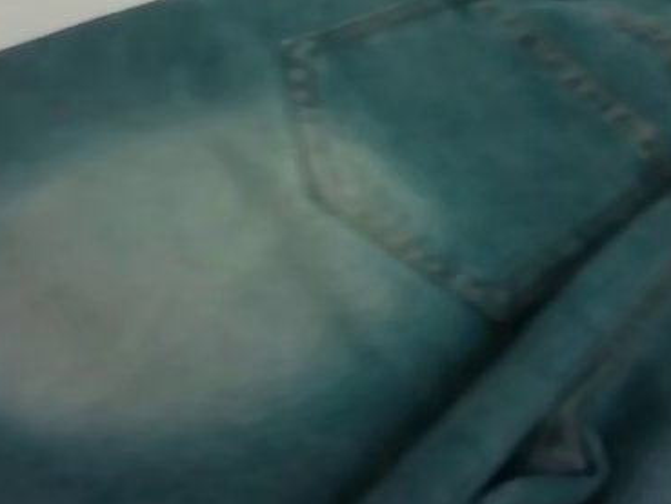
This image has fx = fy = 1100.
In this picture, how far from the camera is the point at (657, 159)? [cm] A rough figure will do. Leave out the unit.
39
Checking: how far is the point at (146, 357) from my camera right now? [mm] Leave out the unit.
279
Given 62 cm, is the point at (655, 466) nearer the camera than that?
Yes.
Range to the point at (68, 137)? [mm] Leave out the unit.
312
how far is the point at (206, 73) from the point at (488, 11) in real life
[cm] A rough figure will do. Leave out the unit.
12
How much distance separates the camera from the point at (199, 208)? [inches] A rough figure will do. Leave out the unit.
12
